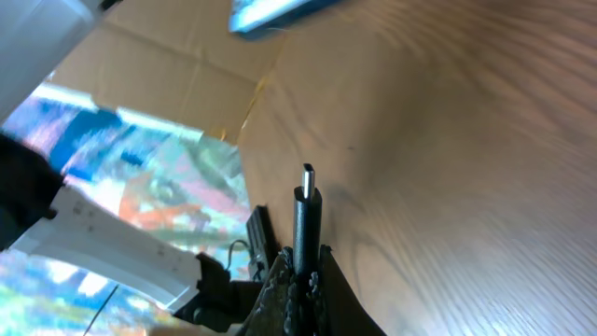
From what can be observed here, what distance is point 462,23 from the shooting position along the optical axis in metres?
0.32

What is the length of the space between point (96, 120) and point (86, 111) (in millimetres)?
33

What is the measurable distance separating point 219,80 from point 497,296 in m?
0.78

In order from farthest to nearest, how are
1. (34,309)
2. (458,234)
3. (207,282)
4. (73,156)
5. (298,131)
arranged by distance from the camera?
(34,309), (73,156), (298,131), (207,282), (458,234)

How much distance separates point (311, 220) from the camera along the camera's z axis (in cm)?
8.3

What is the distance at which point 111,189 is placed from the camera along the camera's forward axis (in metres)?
0.96

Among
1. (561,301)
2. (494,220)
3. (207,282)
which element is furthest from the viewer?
(207,282)

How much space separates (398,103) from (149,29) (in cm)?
64.1

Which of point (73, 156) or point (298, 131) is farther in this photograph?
point (73, 156)

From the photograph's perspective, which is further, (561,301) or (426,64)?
(426,64)

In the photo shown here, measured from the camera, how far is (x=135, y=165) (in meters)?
0.93

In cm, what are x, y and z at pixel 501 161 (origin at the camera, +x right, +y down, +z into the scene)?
(17.6, -0.5, 25.7)

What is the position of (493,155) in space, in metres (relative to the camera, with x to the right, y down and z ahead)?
(0.174, -0.010, 0.263)

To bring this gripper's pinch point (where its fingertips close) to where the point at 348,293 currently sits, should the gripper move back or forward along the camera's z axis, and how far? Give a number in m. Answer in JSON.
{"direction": "back", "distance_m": 0.026}

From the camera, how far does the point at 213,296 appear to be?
0.41m

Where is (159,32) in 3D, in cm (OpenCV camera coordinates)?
(-33.2, -32.6, 72.9)

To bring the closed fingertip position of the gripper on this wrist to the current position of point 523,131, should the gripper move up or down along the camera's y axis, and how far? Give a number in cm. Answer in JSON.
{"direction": "up", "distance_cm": 6.4}

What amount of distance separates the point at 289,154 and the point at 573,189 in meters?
0.45

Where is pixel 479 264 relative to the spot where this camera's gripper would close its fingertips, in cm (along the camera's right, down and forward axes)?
(15.5, 4.7, 15.6)

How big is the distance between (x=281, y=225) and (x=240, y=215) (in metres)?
0.62

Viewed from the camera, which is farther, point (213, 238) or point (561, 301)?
point (213, 238)

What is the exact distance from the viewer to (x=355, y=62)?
19.06 inches

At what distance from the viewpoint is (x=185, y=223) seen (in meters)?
1.11

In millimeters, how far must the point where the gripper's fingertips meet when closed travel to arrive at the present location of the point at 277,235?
487

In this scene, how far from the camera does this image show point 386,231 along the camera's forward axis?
34.6 cm

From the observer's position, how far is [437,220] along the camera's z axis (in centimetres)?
29.5

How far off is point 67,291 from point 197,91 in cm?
96.2
